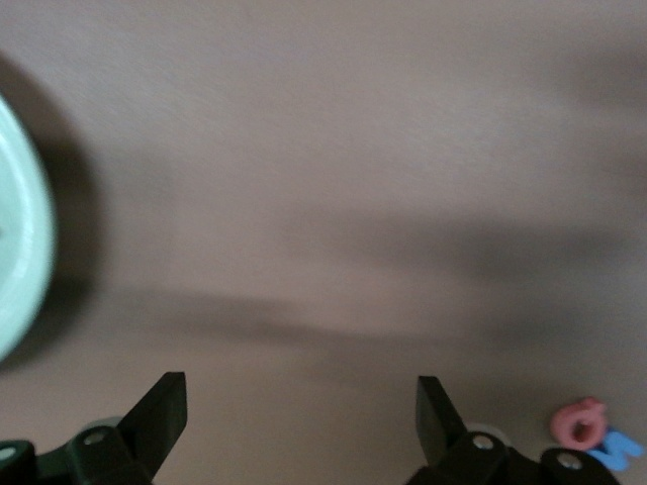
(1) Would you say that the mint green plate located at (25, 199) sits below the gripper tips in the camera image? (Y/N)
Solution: N.
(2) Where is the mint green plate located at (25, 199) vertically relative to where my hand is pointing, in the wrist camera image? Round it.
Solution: Up 8 centimeters.
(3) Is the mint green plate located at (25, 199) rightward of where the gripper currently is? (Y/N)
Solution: N.
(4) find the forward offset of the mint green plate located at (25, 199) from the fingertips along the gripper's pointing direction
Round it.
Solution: About 3 centimeters.
